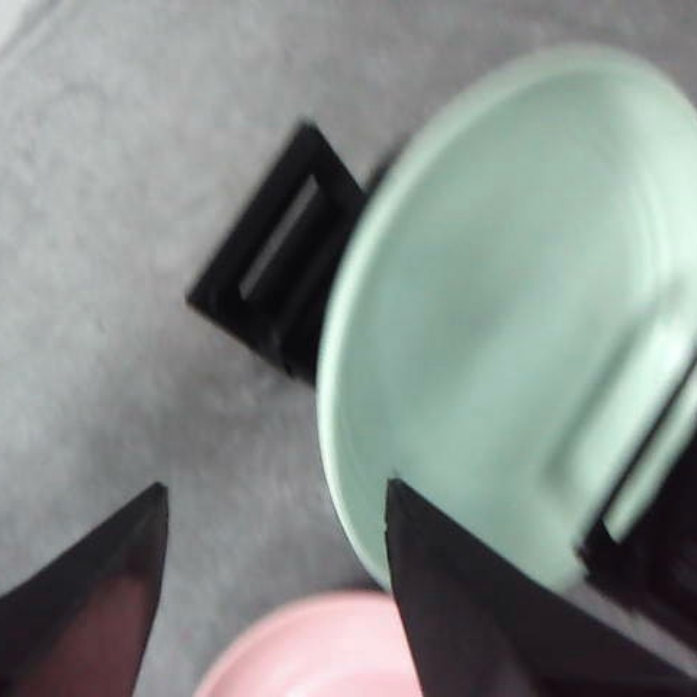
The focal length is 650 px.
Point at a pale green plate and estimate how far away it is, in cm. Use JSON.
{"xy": [530, 289], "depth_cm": 24.4}
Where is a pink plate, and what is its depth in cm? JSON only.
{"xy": [337, 645], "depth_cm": 32.1}
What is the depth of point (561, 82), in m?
0.20
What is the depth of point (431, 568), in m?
0.09
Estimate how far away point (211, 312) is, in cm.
34.8
